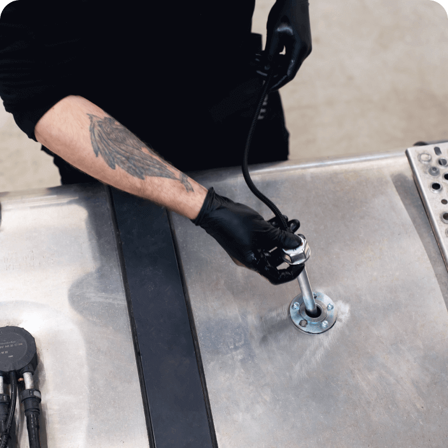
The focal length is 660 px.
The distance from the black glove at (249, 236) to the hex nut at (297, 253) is 0.08 m.
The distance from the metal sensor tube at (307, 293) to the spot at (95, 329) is 0.31 m.
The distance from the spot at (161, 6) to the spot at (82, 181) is 0.31 m.
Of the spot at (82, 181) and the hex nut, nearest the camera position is the hex nut.
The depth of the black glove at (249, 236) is 0.95 m.
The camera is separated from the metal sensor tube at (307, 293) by 0.97 m.
